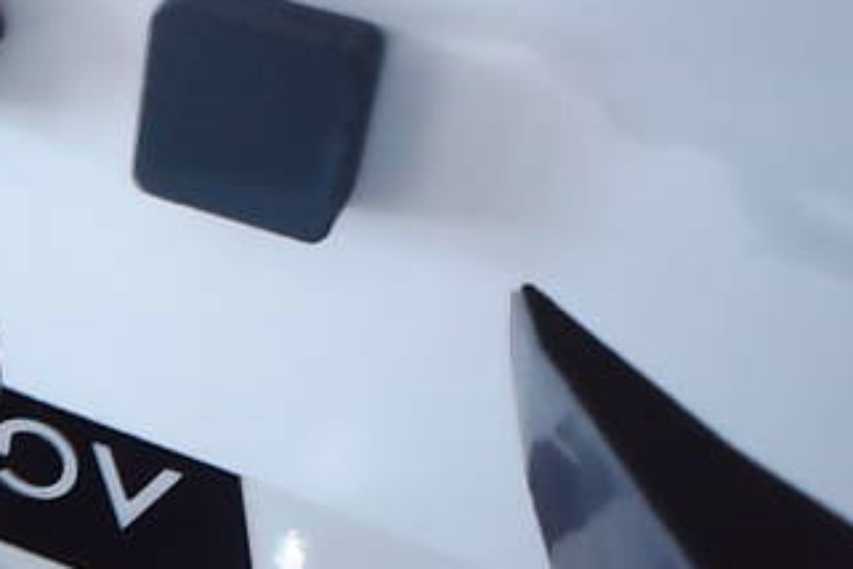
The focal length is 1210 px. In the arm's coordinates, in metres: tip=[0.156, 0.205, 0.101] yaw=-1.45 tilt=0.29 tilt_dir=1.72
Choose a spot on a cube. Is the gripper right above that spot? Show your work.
Cube: at (253, 107)
Where the gripper would land: (345, 178)
Offset right in the picture ≈ -0.014 m
Offset up in the picture ≈ 0.009 m
Picture right, in the arm's axes = (cos(yaw), sin(yaw)) = (cos(-1.45), sin(-1.45)) = (0.121, -0.993)
Picture up, in the arm's axes = (-sin(yaw), cos(yaw)) = (0.993, 0.121)
Move = offset right * picture right + offset up * picture up = -0.014 * (0.121, -0.993) + 0.009 * (0.993, 0.121) = (0.007, 0.015) m
Goal = tip + move = (0.156, 0.205) + (0.007, 0.015) = (0.163, 0.220) m
Length of the move = sqrt(0.007^2 + 0.015^2) = 0.017 m
Lined up (within 0.02 m)? 0.017 < 0.02, so yes
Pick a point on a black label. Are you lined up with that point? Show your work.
Black label: at (147, 538)
Where the gripper would land: (345, 178)
Offset right in the picture ≈ -0.051 m
Offset up in the picture ≈ -0.137 m
Picture right, in the arm's axes = (cos(yaw), sin(yaw)) = (cos(-1.45), sin(-1.45)) = (0.121, -0.993)
Picture up, in the arm's axes = (-sin(yaw), cos(yaw)) = (0.993, 0.121)
Move = offset right * picture right + offset up * picture up = -0.051 * (0.121, -0.993) + (-0.137) * (0.993, 0.121) = (-0.142, 0.034) m
Goal = tip + move = (0.156, 0.205) + (-0.142, 0.034) = (0.014, 0.239) m
Length of the move = sqrt((-0.142)^2 + 0.034^2) = 0.146 m
Lined up (within 0.02 m)? 0.146 >= 0.02, so no
